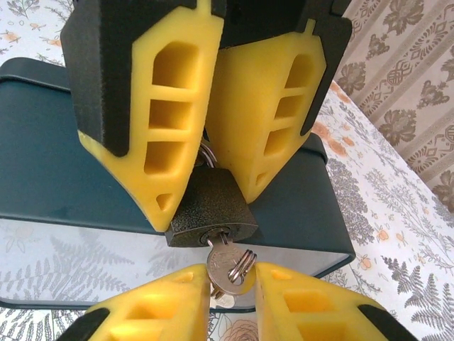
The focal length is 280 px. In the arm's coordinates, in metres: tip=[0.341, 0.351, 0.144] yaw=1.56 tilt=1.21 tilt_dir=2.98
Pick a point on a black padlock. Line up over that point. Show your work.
Black padlock: pixel (213, 204)
Going straight down, the gripper lands at: (232, 276)
Offset right in the image ≈ -0.012 m
Offset up in the image ≈ 0.018 m
Image right, in the arm's axes = (cos(yaw), sin(yaw)) = (cos(1.56), sin(1.56)) = (0.011, 1.000)
Image up, in the arm's axes = (-sin(yaw), cos(yaw)) = (-1.000, 0.011)
Move = offset right × image right + offset up × image up = -0.012 × (0.011, 1.000) + 0.018 × (-1.000, 0.011) = (-0.018, -0.012) m
Goal = tip + move = (0.341, 0.351) + (-0.018, -0.012) = (0.323, 0.339) m
Distance to move = √((-0.018)² + (-0.012)²) = 0.022 m
Lined up already (within 0.02 m)? 0.022 ≥ 0.02, so no
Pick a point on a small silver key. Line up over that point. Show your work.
Small silver key: pixel (229, 264)
Going straight down, the gripper lands at: (232, 276)
Offset right in the image ≈ -0.005 m
Offset up in the image ≈ -0.001 m
Image right, in the arm's axes = (cos(yaw), sin(yaw)) = (cos(1.56), sin(1.56)) = (0.011, 1.000)
Image up, in the arm's axes = (-sin(yaw), cos(yaw)) = (-1.000, 0.011)
Move = offset right × image right + offset up × image up = -0.005 × (0.011, 1.000) + (-0.001) × (-1.000, 0.011) = (0.001, -0.005) m
Goal = tip + move = (0.341, 0.351) + (0.001, -0.005) = (0.342, 0.346) m
Distance to move = √(0.001² + (-0.005)²) = 0.005 m
Lined up already (within 0.02 m)? 0.005 < 0.02, so yes
